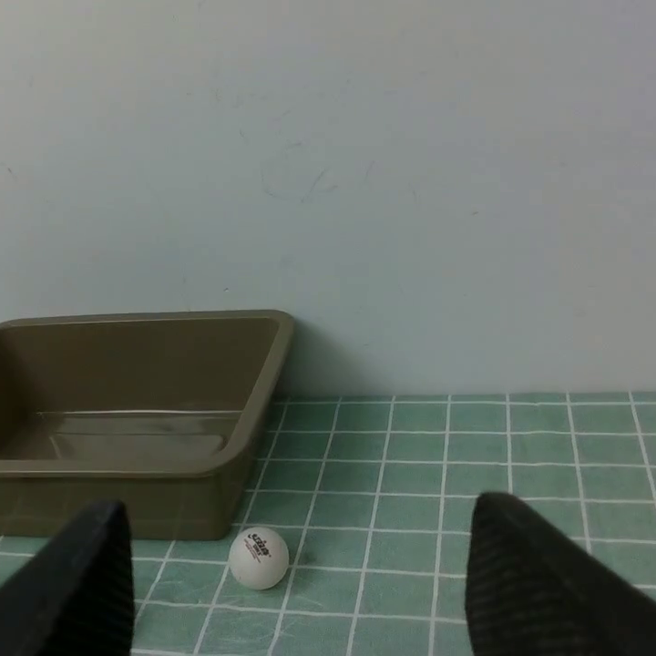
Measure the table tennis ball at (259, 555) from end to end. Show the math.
Actual size ≈ 3.9 cm
Edges: (245, 585), (272, 530)
Size in the image = √((272 − 245)² + (585 − 530)²) = 61 px
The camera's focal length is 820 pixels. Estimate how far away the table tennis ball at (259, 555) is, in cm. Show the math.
Distance = focal length × actual size / size in the image = 820 × 3.9 / 61 = 52.4 cm
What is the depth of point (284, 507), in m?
0.623
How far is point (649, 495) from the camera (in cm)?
57.7
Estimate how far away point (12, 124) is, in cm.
68.4
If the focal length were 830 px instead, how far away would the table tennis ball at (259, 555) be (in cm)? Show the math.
Distance = focal length × actual size / size in the image = 830 × 3.9 / 61 = 53.1 cm
